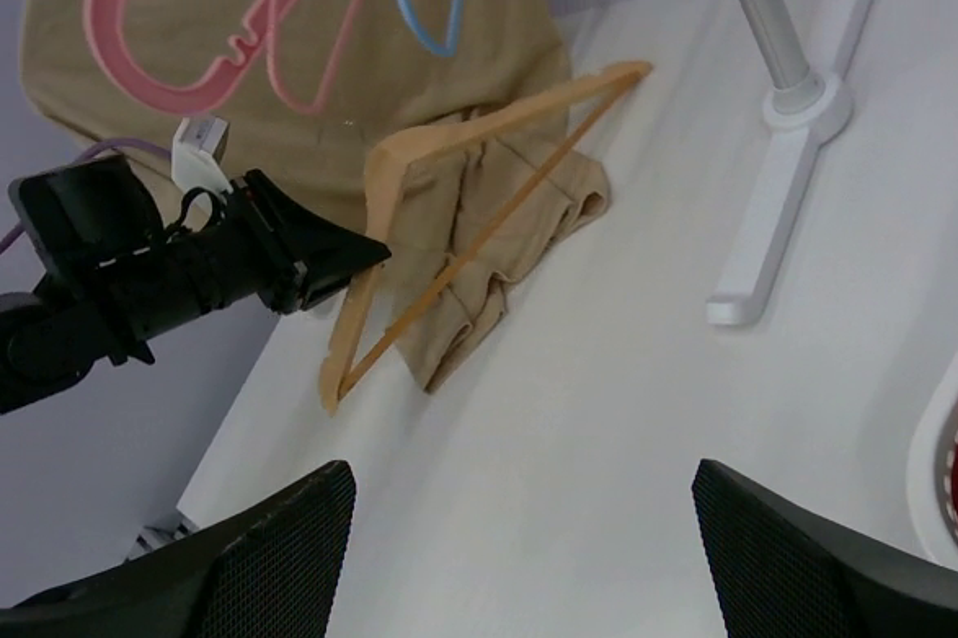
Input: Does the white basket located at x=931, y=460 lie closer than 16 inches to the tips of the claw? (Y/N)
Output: Y
